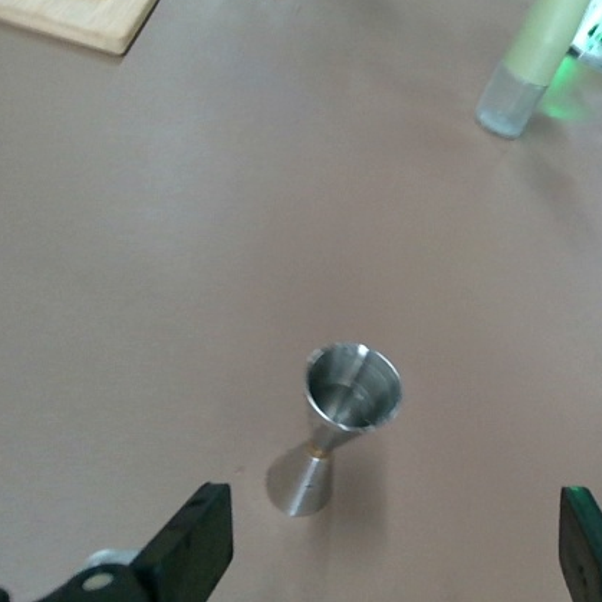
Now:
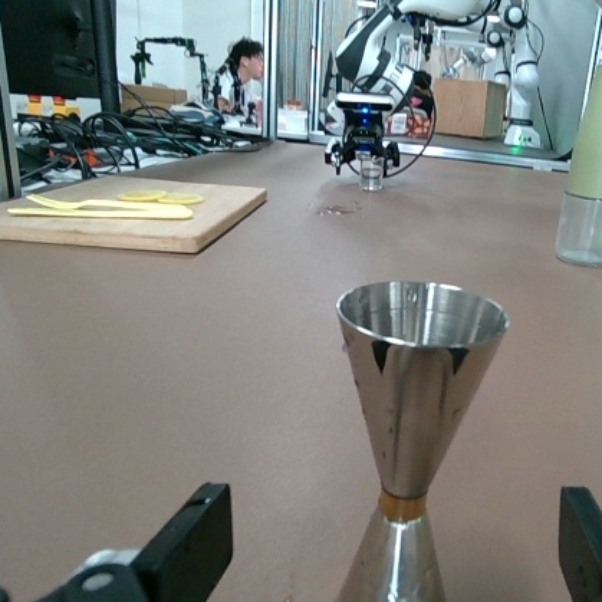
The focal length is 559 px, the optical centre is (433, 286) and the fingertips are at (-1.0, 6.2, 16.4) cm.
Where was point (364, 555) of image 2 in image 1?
[292, 460]
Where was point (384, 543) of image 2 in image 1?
[307, 462]
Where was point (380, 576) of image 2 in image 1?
[299, 477]
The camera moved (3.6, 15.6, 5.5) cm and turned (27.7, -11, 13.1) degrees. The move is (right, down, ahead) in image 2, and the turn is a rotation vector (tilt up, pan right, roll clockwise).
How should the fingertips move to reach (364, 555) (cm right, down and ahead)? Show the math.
Same point in image 1: (292, 460)
Lens distortion: small
Without the rotation = (292, 460) rotated by (-27.7, 11, -13.1) degrees = (468, 859)
Disparity in y = 859 − 555 = 304 px
Pixels from centre = 859 − 286 = 573 px
Depth = (focal length × move down − pixels from centre × move ahead) ÷ disparity = (559 × 15.6 − 573 × 5.5) ÷ 304 = (8720.4 − 3151.5) ÷ 304 = 5568.9 ÷ 304 = 18.3 cm
Right of the camera = (x − centre x) × depth ÷ focal length = (364 − 433) × 18.3 ÷ 559 = -2.3 cm
Down from the camera = (y − centre y) × depth ÷ focal length = (555 − 286) × 18.3 ÷ 559 = 8.8 cm
Offset = (right, down, depth) − fingertips = (-2.3, 8.8, 18.3) − (-1.0, 6.2, 16.4) = (-1.3, 2.6, 1.9) cm
Would closing now pinch that exact spot? no
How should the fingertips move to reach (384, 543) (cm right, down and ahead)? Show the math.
Same point in image 1: (307, 462)
Lens distortion: small
Without the rotation = (307, 462) rotated by (-27.7, 11, -13.1) degrees = (488, 860)
Disparity in y = 860 − 543 = 317 px
Pixels from centre = 860 − 286 = 574 px
Depth = (focal length × move down − pixels from centre × move ahead) ÷ disparity = (559 × 15.6 − 574 × 5.5) ÷ 317 = (8720.4 − 3157) ÷ 317 = 5563.4 ÷ 317 = 17.6 cm
Right of the camera = (x − centre x) × depth ÷ focal length = (384 − 433) × 17.6 ÷ 559 = -1.5 cm
Down from the camera = (y − centre y) × depth ÷ focal length = (543 − 286) × 17.6 ÷ 559 = 8.1 cm
Offset = (right, down, depth) − fingertips = (-1.5, 8.1, 17.6) − (-1.0, 6.2, 16.4) = (-0.5, 1.9, 1.2) cm
Would closing now pinch that exact spot? no
